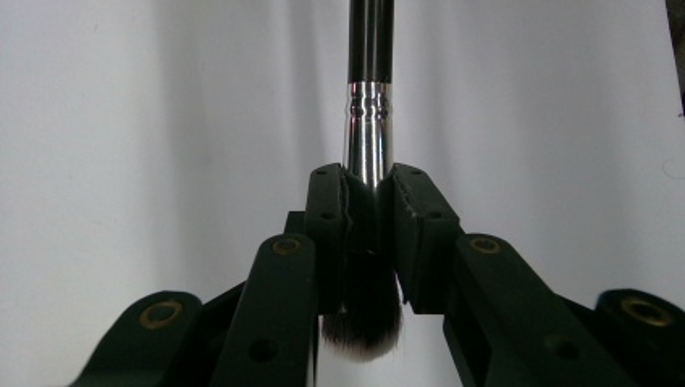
What's the 3D distance point (100, 52) to the makeup brush near (367, 145)? A rough figure will do.
Answer: 16 centimeters
Checking: how far is point (60, 94) from point (52, 165)? A rough figure will do.
Answer: 4 centimeters
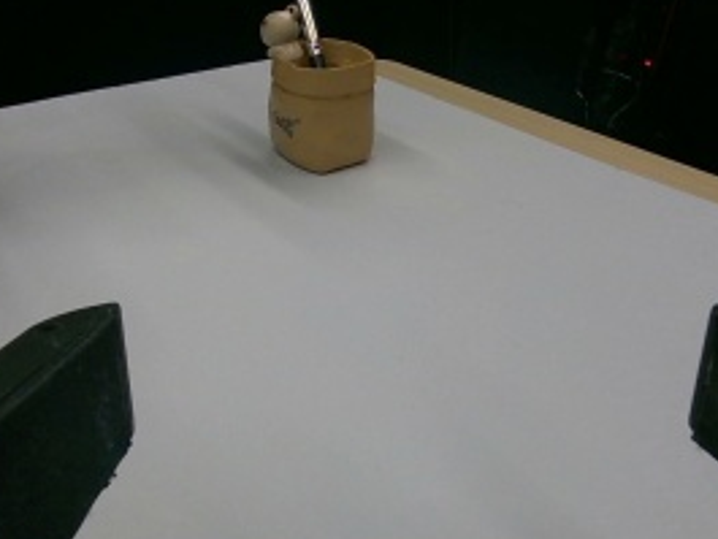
What's the 3D distance point (461, 41) to the cup near (323, 117)? A rough figure will do.
Answer: 133 centimeters
Checking: how far is point (413, 36) from point (415, 369)? A rough figure will do.
Answer: 145 centimeters
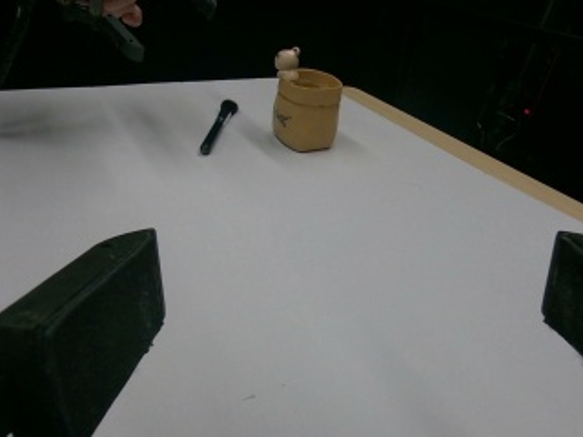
What's the 3D distance the brush near (217, 126) to point (516, 177)? A rough figure will do.
Answer: 40 centimeters
Checking: how far is point (183, 261) from point (296, 188)? A rough figure will do.
Answer: 15 centimeters
